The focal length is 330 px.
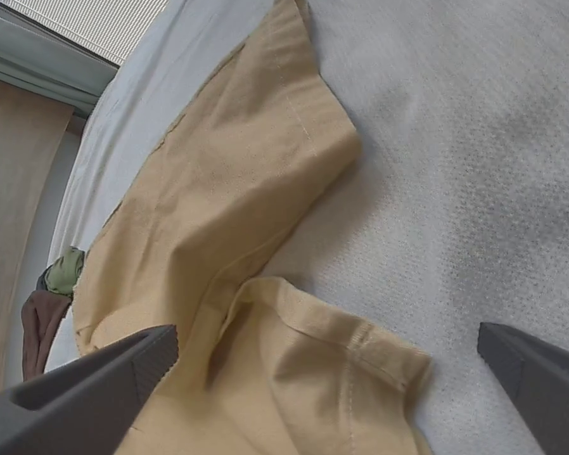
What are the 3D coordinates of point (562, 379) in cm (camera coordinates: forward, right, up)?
(5.2, 5.6, -3.5)

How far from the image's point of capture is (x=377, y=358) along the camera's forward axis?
0.098m

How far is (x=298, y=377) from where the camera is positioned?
0.110 metres

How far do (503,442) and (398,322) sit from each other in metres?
0.051

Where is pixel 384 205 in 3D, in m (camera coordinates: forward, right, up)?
(0.123, 0.038, 0.008)

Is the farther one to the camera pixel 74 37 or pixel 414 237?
pixel 74 37

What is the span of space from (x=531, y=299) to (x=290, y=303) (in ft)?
0.257

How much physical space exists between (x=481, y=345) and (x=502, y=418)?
0.023 m

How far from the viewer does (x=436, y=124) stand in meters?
0.109

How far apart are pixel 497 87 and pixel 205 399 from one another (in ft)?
0.673

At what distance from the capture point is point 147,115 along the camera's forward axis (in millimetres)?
458

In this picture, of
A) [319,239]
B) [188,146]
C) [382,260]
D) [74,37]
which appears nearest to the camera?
[382,260]

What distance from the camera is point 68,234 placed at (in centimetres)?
73.6

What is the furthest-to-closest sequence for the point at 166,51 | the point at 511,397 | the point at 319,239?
1. the point at 166,51
2. the point at 319,239
3. the point at 511,397

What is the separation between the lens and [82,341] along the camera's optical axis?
1.133 ft

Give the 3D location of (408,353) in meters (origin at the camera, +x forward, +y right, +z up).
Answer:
(0.096, 0.037, -0.040)

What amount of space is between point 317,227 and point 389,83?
0.238 feet

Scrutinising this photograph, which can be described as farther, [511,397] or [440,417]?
[440,417]

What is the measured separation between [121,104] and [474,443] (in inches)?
33.62

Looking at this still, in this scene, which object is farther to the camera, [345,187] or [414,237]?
[345,187]

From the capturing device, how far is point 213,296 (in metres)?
0.161

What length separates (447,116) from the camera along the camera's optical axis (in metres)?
0.106

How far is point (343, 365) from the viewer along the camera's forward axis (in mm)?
104
